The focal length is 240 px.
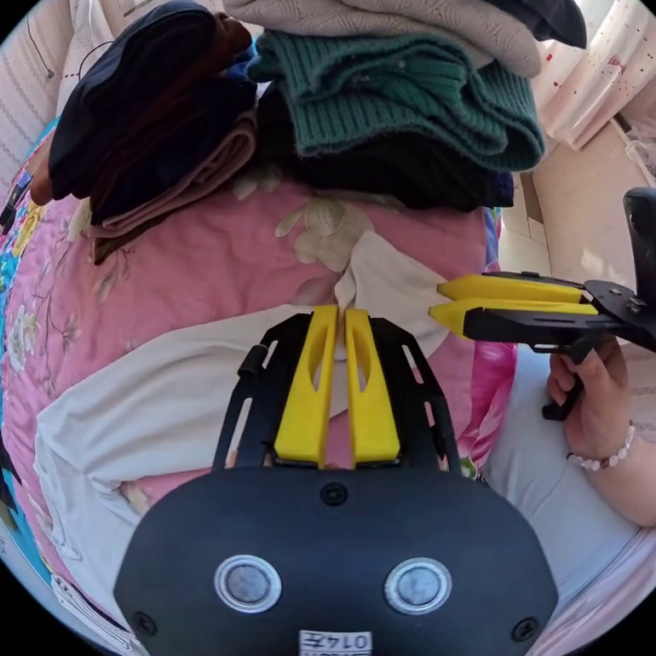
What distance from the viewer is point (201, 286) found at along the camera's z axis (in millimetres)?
245

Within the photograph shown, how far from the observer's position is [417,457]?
0.061m

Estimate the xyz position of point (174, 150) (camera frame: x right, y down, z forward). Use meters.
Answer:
(-0.170, -0.183, 0.181)

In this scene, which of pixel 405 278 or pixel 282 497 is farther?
pixel 405 278

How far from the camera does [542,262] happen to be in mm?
983

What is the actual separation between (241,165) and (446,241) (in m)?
0.266

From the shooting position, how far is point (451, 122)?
0.138m

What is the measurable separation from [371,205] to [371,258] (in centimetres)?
7.9

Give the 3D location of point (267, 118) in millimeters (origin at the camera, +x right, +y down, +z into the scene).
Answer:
(-67, -211, 183)

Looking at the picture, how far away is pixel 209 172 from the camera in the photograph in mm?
242

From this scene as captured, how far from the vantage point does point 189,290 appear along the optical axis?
0.802 feet

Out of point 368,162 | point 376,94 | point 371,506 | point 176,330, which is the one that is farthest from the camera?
point 176,330

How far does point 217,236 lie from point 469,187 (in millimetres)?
287

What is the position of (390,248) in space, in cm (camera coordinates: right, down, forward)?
(6.5, -8.3, 23.6)

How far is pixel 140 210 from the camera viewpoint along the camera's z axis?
9.58 inches

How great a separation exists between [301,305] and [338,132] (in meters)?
0.166

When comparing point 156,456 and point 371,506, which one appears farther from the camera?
point 156,456

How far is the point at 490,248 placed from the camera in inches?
10.52

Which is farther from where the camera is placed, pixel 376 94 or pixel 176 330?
pixel 176 330

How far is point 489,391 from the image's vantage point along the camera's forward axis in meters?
0.240

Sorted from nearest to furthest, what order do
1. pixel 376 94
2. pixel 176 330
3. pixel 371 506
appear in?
pixel 371 506
pixel 376 94
pixel 176 330

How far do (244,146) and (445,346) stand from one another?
319 millimetres

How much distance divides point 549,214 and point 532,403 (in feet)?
5.231
